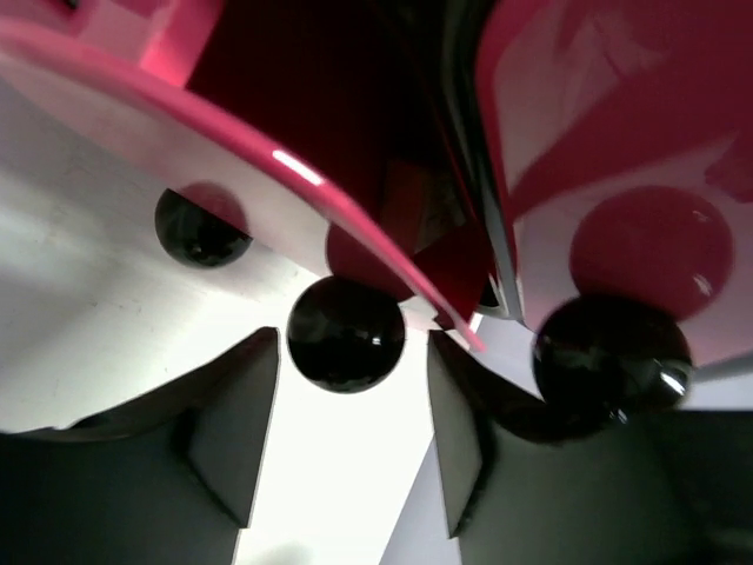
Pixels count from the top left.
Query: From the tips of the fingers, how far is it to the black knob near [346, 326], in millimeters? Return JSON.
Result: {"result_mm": 32}
